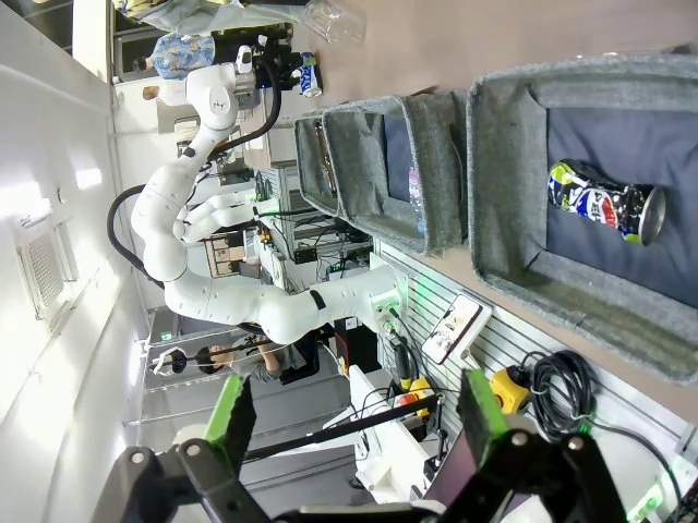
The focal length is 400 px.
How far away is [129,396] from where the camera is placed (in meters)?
3.784

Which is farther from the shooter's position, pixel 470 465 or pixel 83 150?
pixel 83 150

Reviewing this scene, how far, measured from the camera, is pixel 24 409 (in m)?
1.737

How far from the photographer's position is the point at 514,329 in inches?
26.93

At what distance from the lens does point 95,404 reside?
2.922m

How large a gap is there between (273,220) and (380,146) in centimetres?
186.2

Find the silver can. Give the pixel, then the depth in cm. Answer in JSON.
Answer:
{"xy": [605, 202], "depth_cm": 27.8}

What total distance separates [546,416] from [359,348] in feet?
6.017

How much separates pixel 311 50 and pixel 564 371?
1009mm

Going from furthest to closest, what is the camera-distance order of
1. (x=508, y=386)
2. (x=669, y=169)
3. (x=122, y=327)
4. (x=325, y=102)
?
(x=122, y=327) → (x=325, y=102) → (x=508, y=386) → (x=669, y=169)

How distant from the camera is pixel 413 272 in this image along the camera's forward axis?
1.011 metres

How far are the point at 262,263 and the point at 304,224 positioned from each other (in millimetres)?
660

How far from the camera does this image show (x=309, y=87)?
966 mm

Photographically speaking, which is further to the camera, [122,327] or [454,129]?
[122,327]

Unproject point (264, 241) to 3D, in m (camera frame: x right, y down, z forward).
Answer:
(-0.612, -0.205, 2.807)

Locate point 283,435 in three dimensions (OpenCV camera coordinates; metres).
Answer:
(-0.653, 1.654, 3.633)

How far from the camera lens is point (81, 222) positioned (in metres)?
3.378

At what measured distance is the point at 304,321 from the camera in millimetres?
1014
